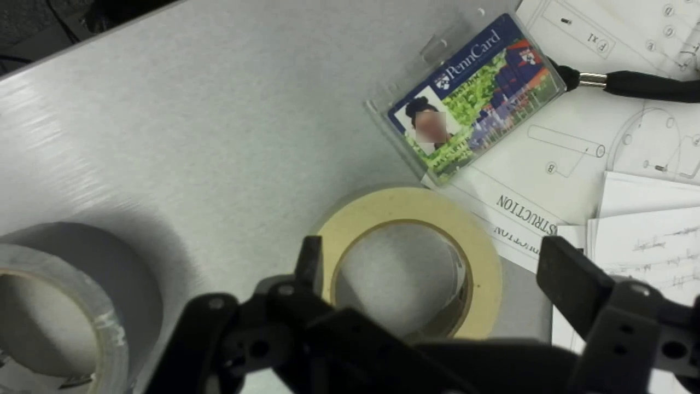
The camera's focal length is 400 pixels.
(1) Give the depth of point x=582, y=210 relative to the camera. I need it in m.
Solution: 0.260
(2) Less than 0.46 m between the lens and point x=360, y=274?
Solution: Yes
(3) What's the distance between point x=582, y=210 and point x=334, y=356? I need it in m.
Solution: 0.232
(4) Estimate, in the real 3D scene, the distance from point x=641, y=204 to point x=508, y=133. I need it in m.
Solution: 0.113
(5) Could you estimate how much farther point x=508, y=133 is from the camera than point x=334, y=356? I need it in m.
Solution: 0.143
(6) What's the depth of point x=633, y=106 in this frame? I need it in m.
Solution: 0.253
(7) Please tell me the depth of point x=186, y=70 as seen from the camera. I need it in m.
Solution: 0.215
